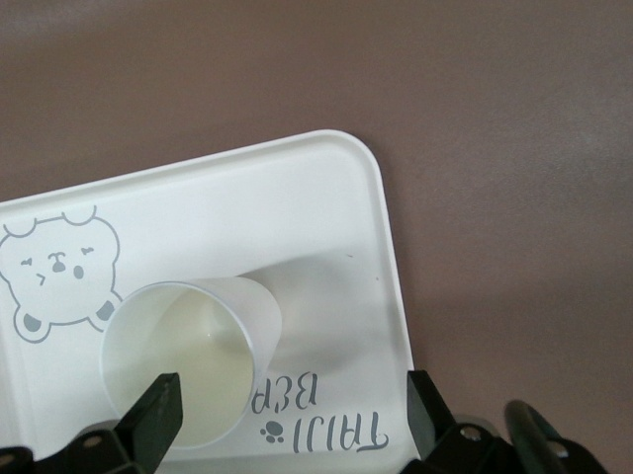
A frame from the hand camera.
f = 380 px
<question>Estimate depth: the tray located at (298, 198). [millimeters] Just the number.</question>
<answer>240</answer>
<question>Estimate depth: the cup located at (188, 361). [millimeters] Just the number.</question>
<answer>226</answer>
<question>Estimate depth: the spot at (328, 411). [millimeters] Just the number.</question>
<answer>244</answer>
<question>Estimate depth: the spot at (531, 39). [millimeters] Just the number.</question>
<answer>215</answer>
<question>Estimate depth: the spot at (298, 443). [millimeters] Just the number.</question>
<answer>248</answer>
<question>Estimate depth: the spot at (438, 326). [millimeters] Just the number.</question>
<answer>232</answer>
